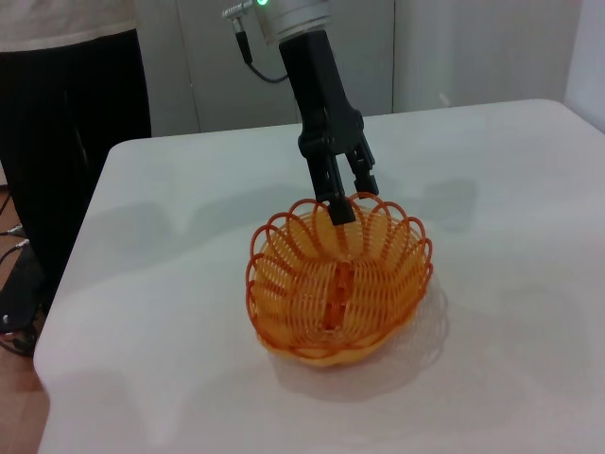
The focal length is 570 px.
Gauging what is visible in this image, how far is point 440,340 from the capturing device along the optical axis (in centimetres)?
42.3

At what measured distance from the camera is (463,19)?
106.8cm

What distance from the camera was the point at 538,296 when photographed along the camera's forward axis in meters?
0.461

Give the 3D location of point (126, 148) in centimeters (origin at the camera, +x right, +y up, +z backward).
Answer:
(-22.5, 9.9, -71.0)

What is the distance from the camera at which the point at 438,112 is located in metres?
0.783

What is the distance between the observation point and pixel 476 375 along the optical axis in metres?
0.394

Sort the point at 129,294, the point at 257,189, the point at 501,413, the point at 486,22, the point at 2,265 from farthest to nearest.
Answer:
the point at 2,265 → the point at 486,22 → the point at 257,189 → the point at 129,294 → the point at 501,413

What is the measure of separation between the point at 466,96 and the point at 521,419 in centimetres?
85.2

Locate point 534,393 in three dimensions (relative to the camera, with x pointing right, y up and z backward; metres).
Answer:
(0.149, -0.109, -0.381)

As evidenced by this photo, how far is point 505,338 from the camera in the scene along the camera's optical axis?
423 millimetres

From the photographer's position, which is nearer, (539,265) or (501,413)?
(501,413)

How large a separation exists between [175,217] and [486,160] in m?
0.354

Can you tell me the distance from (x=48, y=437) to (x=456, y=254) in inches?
13.63

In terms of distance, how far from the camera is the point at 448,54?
3.795 feet

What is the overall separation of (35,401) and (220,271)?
109.3cm

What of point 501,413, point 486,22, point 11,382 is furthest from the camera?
point 11,382

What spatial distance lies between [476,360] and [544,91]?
0.583 m

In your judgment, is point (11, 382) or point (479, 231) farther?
point (11, 382)

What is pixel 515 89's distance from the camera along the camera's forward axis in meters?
0.930

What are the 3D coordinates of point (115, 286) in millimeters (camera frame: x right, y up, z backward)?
(-163, -48, -486)

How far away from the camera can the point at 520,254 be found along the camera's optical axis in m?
0.508

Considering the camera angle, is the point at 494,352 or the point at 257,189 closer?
the point at 494,352

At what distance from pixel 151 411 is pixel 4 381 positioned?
1.251 m
